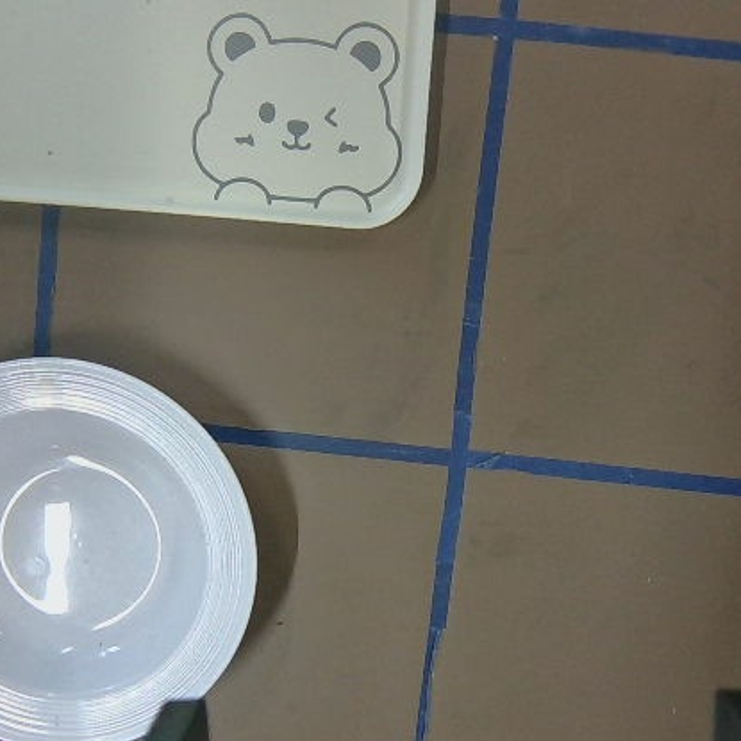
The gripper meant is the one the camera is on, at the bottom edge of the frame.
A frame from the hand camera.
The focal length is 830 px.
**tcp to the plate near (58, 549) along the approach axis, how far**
32.2 cm in the pointing direction.

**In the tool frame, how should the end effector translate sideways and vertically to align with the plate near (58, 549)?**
Move the gripper 21.0 cm left and 5.7 cm down.

